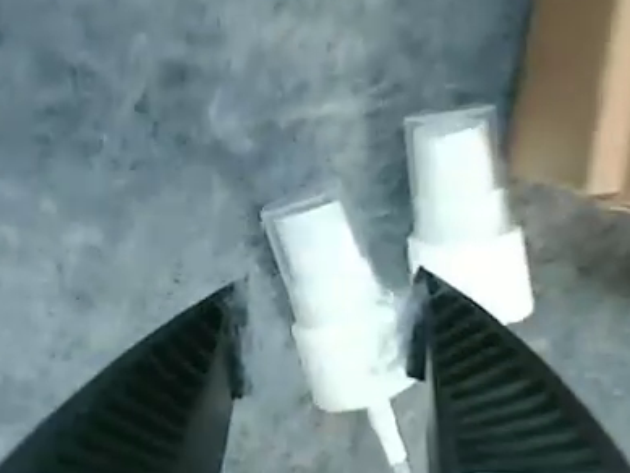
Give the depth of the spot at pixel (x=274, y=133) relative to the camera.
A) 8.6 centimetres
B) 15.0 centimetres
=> B
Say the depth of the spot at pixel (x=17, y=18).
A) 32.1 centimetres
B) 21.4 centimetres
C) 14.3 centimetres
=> C
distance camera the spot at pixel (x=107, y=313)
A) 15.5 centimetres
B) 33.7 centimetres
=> A
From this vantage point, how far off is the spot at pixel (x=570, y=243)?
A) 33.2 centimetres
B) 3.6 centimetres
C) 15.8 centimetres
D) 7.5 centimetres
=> C
